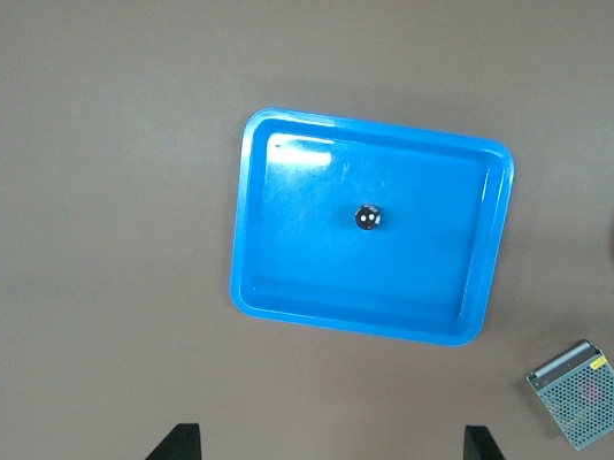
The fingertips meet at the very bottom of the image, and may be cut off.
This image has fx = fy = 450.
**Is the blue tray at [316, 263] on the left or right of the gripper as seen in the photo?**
left

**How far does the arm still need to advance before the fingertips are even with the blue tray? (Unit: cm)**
44.2 centimetres

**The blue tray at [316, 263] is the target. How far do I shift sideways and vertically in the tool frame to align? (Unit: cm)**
left 4.9 centimetres, up 4.7 centimetres

